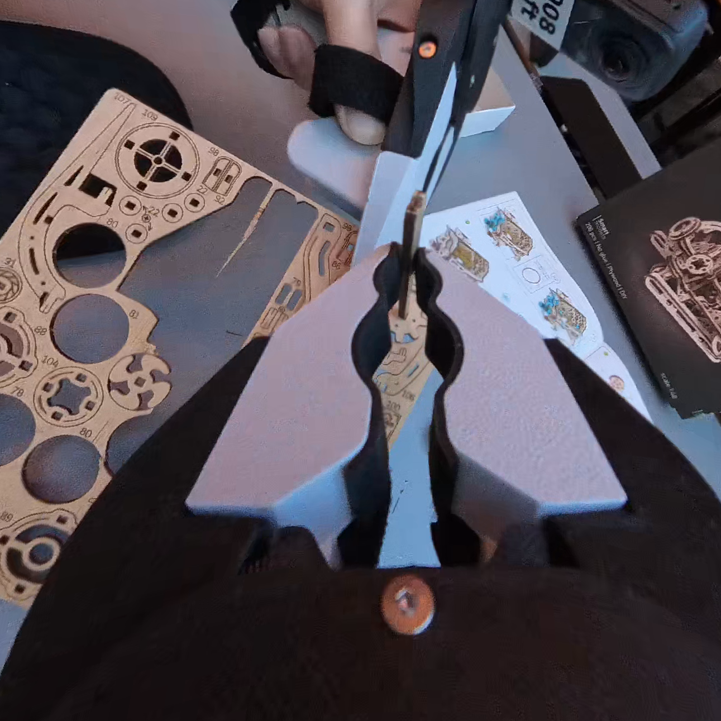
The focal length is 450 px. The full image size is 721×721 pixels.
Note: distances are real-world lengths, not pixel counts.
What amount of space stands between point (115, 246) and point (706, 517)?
0.832ft

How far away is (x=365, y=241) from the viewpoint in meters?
0.169

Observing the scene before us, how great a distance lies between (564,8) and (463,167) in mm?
195

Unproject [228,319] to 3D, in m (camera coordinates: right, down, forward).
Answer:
(-0.069, -0.024, 0.251)

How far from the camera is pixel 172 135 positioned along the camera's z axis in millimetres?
168

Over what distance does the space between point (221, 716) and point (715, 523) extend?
0.207 feet

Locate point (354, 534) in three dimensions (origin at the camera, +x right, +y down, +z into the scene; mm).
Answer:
(-1, 86, 250)

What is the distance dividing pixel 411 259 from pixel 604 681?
111 millimetres

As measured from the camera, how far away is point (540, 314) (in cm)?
33.8

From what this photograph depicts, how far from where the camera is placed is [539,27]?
180 mm

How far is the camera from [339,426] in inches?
3.13

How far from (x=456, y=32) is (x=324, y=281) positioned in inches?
4.10

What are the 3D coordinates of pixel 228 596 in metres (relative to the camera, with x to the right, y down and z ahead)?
(-0.014, 0.026, 0.058)

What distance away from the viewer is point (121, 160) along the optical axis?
0.168 metres

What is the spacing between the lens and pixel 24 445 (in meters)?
0.208

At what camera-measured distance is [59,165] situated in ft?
0.549

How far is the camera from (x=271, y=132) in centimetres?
28.9

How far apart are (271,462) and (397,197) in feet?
0.384
